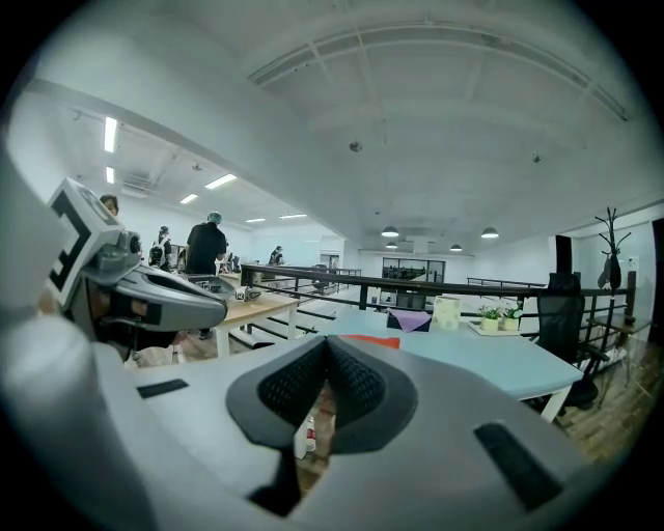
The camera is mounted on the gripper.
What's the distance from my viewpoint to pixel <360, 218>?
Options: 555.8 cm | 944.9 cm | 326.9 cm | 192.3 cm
555.8 cm
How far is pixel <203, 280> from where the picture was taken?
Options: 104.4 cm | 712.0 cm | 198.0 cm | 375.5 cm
104.4 cm
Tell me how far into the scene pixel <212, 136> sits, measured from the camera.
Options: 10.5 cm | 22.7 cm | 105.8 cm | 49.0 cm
105.8 cm
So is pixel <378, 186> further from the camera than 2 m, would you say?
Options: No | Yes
Yes
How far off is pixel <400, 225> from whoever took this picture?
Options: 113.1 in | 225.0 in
225.0 in
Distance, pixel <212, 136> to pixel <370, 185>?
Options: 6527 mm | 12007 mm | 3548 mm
3548 mm
